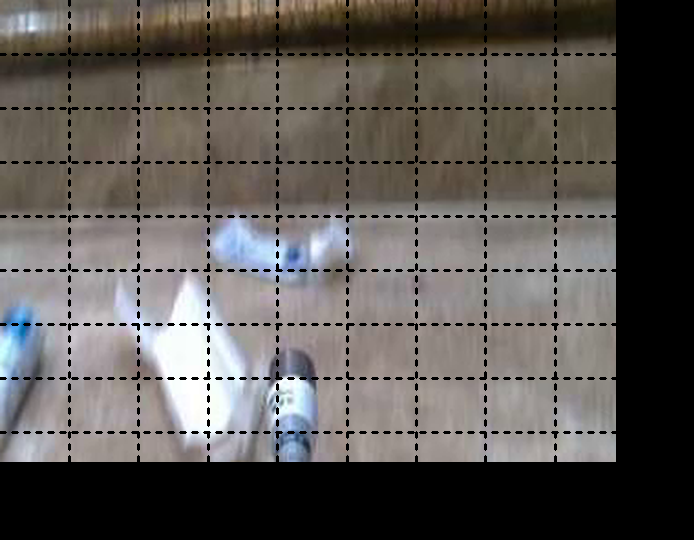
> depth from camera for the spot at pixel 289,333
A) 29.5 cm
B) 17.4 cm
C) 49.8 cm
C
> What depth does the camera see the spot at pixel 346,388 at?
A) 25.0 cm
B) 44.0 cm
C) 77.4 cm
B
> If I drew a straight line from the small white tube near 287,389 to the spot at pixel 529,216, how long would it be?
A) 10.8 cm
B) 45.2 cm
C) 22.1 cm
B
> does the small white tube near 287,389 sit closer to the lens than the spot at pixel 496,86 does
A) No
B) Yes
B
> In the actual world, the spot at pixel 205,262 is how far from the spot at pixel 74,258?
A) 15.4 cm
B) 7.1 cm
A
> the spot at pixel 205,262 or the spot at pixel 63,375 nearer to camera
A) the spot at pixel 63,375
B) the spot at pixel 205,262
A
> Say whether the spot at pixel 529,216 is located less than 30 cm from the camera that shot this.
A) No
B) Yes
A
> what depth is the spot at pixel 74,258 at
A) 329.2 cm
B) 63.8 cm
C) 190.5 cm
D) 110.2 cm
B
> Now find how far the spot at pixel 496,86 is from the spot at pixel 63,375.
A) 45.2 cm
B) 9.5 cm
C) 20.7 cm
A
